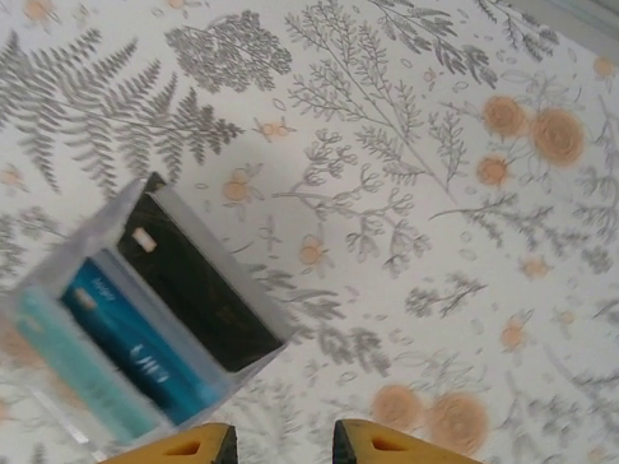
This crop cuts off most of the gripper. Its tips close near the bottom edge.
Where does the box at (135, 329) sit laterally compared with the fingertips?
left by 6.8 cm
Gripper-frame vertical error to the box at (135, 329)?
down by 5.6 cm
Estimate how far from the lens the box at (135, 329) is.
around 22.9 cm
